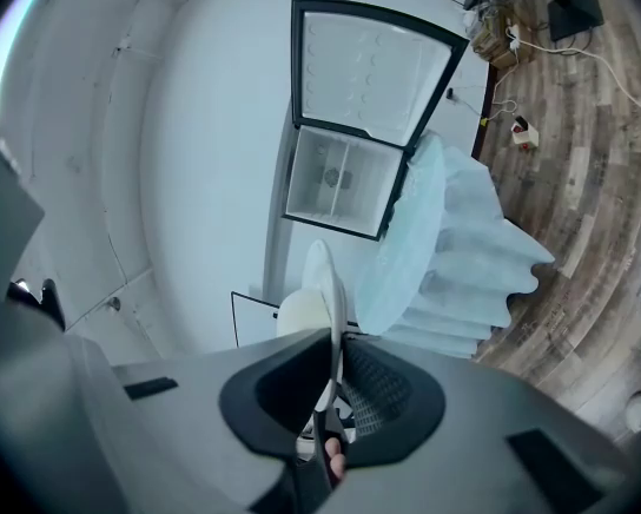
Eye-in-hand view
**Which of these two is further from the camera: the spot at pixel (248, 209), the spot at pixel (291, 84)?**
From the camera's viewpoint, the farther of the spot at pixel (248, 209) and the spot at pixel (291, 84) is the spot at pixel (248, 209).

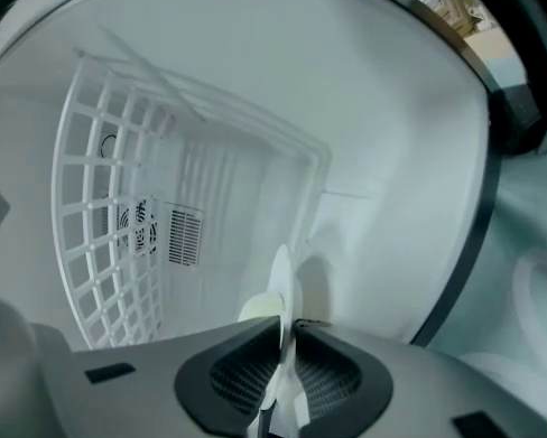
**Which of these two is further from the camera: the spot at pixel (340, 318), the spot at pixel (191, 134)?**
From the camera's viewpoint, the farther of the spot at pixel (340, 318) and the spot at pixel (191, 134) is the spot at pixel (191, 134).

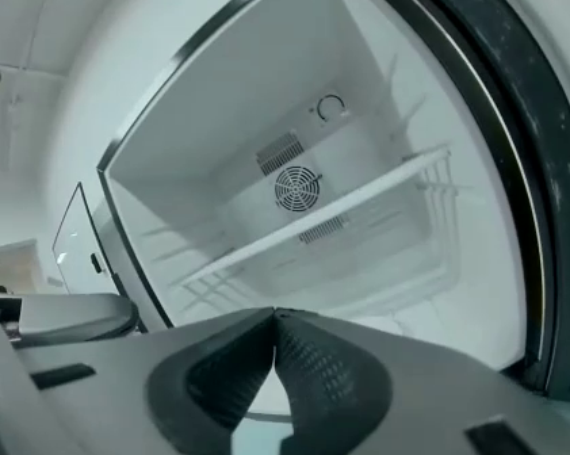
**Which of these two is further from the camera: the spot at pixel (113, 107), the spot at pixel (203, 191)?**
From the camera's viewpoint, the farther of the spot at pixel (113, 107) and the spot at pixel (203, 191) is the spot at pixel (113, 107).

